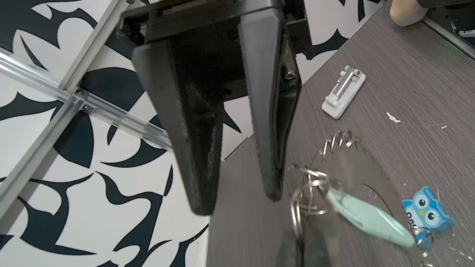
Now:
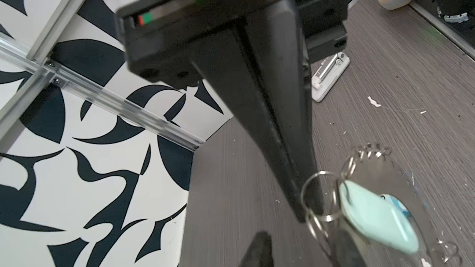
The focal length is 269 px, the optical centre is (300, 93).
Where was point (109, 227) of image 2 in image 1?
[137, 249]
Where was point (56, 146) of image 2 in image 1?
[86, 170]
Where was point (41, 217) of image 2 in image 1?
[74, 241]
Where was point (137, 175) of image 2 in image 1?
[160, 196]
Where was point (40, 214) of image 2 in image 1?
[73, 238]
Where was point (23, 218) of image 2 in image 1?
[57, 242]
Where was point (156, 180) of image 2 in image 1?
[178, 201]
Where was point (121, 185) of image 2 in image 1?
[146, 207]
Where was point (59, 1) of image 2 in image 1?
[89, 34]
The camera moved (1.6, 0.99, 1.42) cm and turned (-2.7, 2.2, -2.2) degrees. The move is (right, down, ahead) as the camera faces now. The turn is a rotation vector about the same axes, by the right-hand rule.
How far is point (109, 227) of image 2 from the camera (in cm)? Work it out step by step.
Same point in image 1: (137, 249)
Lens distortion: small, but non-square pixels can throw off triangulation
Depth by eye ≈ 58.5 cm
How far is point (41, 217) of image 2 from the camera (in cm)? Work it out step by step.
Same point in image 1: (74, 241)
Lens distortion: small, but non-square pixels can throw off triangulation
Depth by eye ≈ 51.0 cm
